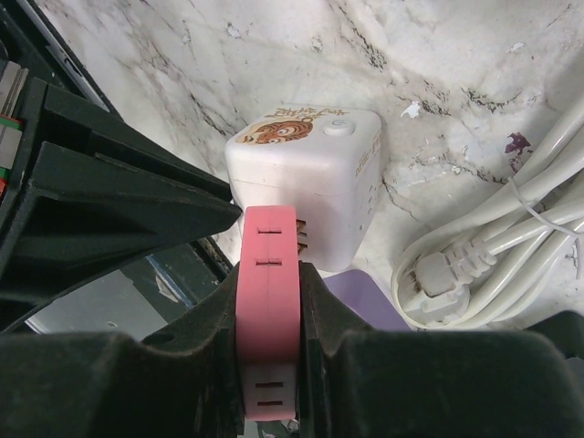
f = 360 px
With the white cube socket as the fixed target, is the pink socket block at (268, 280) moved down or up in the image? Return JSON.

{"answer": "up"}

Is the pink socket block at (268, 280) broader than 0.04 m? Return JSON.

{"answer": false}

